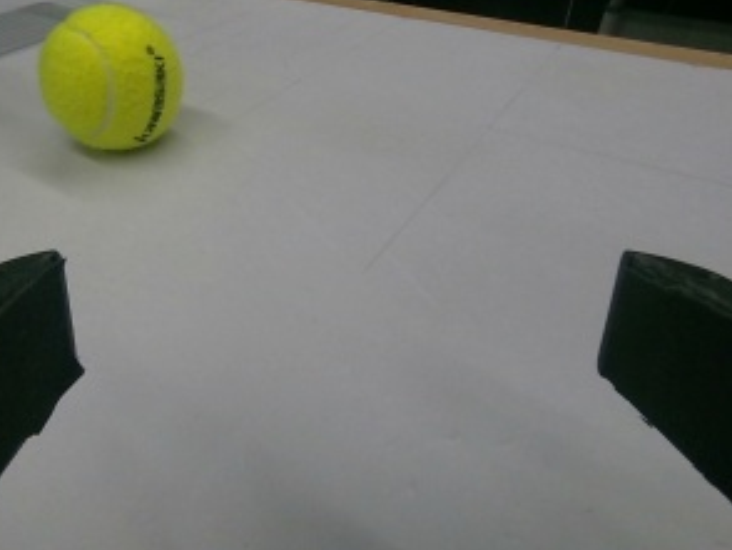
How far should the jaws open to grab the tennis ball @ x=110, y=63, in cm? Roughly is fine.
6 cm.

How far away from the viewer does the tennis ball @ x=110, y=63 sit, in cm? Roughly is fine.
23 cm.

